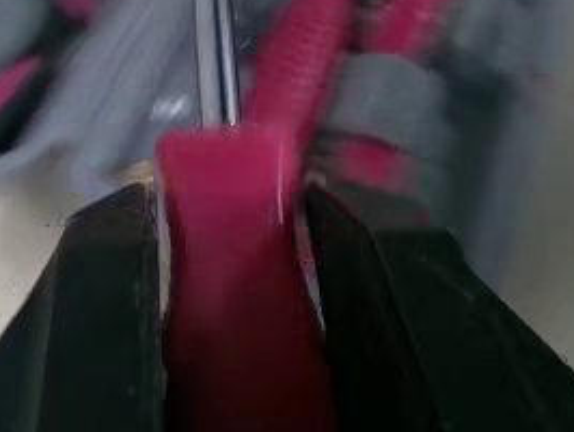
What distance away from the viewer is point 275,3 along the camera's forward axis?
25.6 cm

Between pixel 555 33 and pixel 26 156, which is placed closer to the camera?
pixel 26 156

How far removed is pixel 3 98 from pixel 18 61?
1.3 centimetres

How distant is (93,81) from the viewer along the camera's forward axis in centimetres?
22.4

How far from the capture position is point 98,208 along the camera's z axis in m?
0.09

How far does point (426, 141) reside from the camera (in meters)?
0.24

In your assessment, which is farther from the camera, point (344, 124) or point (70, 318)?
point (344, 124)

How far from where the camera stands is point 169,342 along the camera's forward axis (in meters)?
0.09

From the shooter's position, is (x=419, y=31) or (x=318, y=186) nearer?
(x=318, y=186)

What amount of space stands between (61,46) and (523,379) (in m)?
0.19

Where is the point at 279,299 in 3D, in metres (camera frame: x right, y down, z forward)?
(-0.001, 0.008, 0.089)

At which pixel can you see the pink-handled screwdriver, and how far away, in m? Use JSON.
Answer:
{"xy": [229, 255], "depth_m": 0.090}

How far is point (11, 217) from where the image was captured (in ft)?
0.71

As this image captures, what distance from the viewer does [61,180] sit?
21.8cm

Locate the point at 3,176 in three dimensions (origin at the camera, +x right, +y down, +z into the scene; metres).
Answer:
(-0.073, -0.010, 0.212)

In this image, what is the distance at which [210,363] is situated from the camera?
0.09 m

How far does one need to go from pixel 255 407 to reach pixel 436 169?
168 mm

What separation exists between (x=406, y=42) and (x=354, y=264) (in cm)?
18.4
